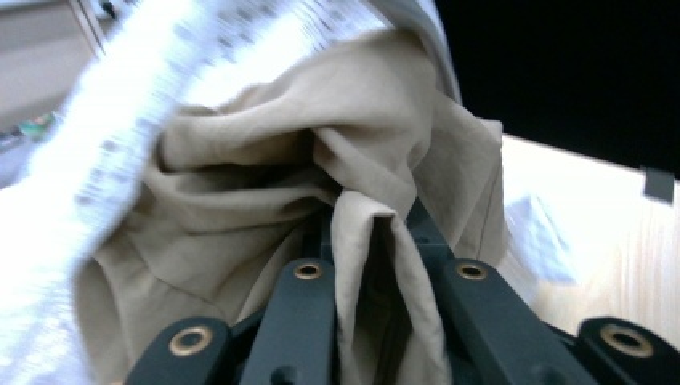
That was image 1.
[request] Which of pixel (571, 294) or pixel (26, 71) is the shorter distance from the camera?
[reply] pixel (571, 294)
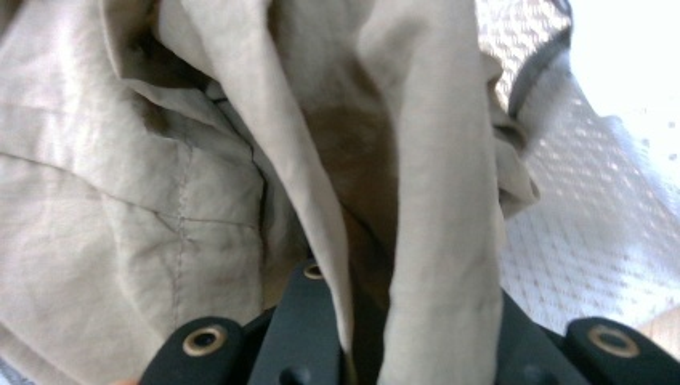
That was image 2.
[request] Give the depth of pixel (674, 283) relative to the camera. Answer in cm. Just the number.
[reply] 13.6
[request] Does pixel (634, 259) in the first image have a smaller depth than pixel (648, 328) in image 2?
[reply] Nope.
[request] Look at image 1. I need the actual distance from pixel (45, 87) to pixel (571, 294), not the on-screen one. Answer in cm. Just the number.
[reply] 146.8
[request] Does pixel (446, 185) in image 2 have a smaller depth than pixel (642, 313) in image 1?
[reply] Yep.
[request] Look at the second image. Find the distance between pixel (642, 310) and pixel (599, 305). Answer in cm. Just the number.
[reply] 1.3
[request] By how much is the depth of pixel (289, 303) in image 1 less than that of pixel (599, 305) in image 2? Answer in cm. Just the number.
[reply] 7.5
